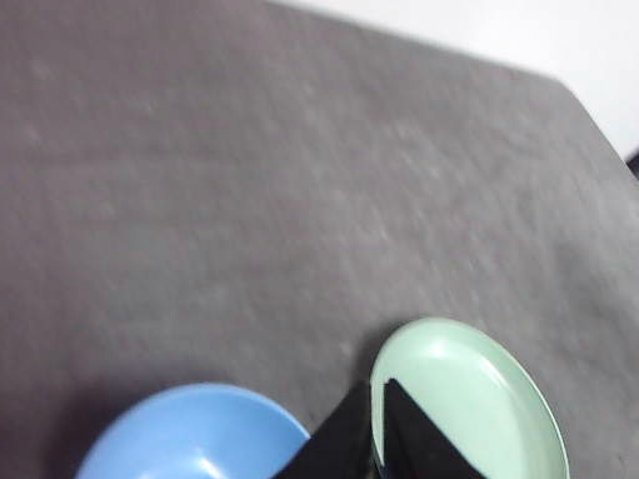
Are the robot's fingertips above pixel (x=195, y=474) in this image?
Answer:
Yes.
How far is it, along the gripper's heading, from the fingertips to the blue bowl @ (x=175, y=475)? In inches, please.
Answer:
Around 6.5 inches forward.
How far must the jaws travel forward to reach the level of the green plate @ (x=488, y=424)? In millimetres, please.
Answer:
Roughly 300 millimetres ahead of the tips.
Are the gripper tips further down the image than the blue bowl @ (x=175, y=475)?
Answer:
No.
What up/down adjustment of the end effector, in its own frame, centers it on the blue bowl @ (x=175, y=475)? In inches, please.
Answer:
The gripper should go 6.5 inches down.
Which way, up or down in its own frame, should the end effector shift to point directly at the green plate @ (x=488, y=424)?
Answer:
The gripper should go down.
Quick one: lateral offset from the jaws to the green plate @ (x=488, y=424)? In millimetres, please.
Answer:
Estimate: 93 millimetres to the right.
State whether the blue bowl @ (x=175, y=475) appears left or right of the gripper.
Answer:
Left, as far as I can tell.
